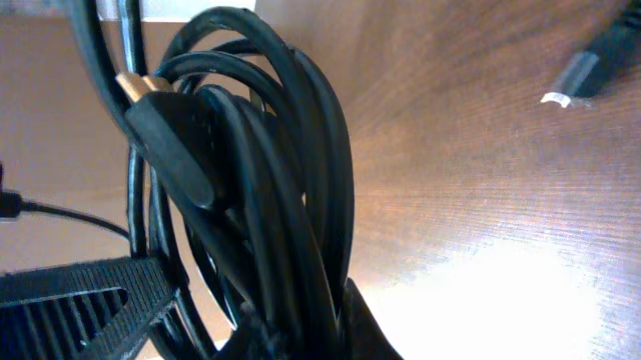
Query: Can you estimate how far the point at (435, 35) is from the point at (618, 211)?
Options: 68 mm | 35 mm | 135 mm
Result: 135 mm
Query: Has the point at (98, 271) got more than 60 mm of space between it and the camera?
Options: Yes | No
Result: Yes
Query: Find the distance between the point at (70, 108) and the camera.
Options: 2743 mm | 1166 mm | 1788 mm | 760 mm
Result: 760 mm
Query: Could you tell me how far apart the point at (98, 271) and the point at (70, 108) really are?
Options: 844 mm | 1763 mm
Result: 844 mm
Query: The point at (284, 302) is how far from the camera?
Options: 157 mm | 72 mm
Result: 72 mm
Query: How far does the camera sit from the point at (357, 127)?
Options: 151 mm | 323 mm | 33 mm | 70 mm
Result: 323 mm
Query: Can you tell me whether the point at (606, 282) or the point at (435, 35) is closer to the camera?
Options: the point at (606, 282) | the point at (435, 35)
Result: the point at (606, 282)
Query: How far does the point at (618, 211) lie from the point of view of this shot?
Options: 257 mm | 117 mm
Result: 117 mm
